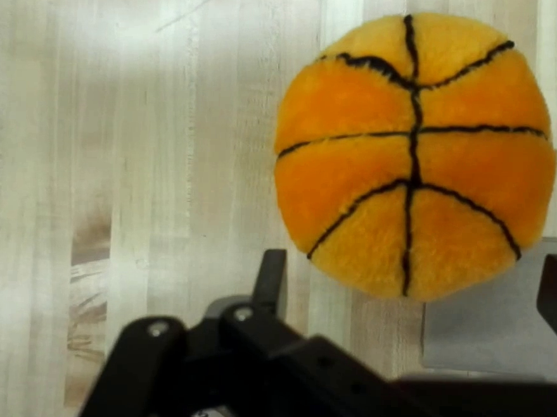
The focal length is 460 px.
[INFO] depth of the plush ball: 7.2 in
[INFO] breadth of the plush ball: 4.9 in
